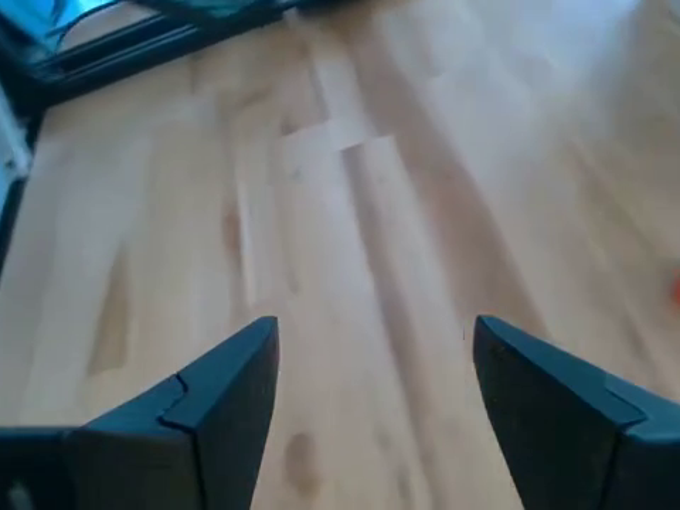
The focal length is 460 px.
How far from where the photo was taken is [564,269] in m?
0.27

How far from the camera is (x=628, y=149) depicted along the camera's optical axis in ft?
0.99

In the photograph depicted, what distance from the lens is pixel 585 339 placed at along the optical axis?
9.77 inches

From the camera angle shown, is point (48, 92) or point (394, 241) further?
point (48, 92)

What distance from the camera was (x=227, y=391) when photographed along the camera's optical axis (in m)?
0.07

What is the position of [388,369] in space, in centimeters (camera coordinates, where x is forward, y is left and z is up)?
(26.8, -2.9, -6.6)

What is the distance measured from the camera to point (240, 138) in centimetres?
41.1

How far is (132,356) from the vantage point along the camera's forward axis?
320 millimetres

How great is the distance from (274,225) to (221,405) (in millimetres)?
285

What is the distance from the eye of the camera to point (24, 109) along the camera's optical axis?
52.1cm

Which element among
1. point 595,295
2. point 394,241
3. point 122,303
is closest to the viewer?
point 595,295

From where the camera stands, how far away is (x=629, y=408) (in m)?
0.06

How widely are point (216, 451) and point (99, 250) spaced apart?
36.8 cm

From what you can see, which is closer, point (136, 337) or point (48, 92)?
point (136, 337)

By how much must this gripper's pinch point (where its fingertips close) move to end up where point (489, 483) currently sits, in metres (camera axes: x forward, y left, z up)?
(0.115, -0.063, -0.094)

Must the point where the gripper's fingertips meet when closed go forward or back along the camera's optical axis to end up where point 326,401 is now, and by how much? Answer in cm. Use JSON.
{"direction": "forward", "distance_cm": 15.9}

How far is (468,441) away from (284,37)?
42.0cm

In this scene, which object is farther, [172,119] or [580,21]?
[172,119]

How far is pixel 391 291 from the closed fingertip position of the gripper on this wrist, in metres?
0.19

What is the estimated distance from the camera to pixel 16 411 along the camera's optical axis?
1.052 feet

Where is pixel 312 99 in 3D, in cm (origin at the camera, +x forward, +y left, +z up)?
(41.1, 2.5, 13.9)

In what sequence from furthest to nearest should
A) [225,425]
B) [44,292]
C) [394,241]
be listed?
[44,292]
[394,241]
[225,425]

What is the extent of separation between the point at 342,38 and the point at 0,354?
40.3cm

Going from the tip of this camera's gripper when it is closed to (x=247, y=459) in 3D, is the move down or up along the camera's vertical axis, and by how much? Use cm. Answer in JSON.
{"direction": "down", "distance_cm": 1.8}

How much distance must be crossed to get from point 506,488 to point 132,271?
0.979 feet

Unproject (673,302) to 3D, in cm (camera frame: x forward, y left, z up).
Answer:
(24.6, -18.0, -2.6)

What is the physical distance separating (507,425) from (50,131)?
22.44 inches
